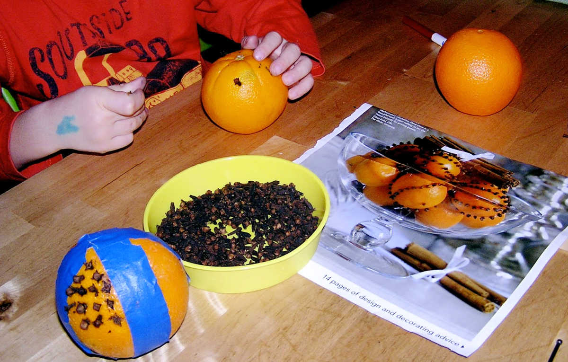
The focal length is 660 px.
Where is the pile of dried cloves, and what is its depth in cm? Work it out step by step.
Pixel: (239, 224)
Edges: (156, 234), (316, 216)
Apparent span = √((316 - 156)² + (234 - 216)²) = 161 px
Real span ≈ 12.1 cm
Distance = focal length · real span / apparent span = 660 · 12.1 / 161 = 49.6 cm
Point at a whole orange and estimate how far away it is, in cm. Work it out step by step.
Pixel: (478, 71)
Edges: (461, 30), (495, 112)
Apparent span = √((495 - 461)² + (112 - 30)²) = 89 px
Real span ≈ 7.7 cm
Distance = focal length · real span / apparent span = 660 · 7.7 / 89 = 57.1 cm
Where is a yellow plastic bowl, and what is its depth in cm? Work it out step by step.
Pixel: (242, 174)
Edges: (148, 201), (321, 230)
Apparent span = √((321 - 148)² + (230 - 201)²) = 175 px
Real span ≈ 13.5 cm
Distance = focal length · real span / apparent span = 660 · 13.5 / 175 = 50.9 cm
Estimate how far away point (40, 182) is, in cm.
56.1
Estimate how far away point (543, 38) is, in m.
0.707
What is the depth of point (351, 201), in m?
0.519
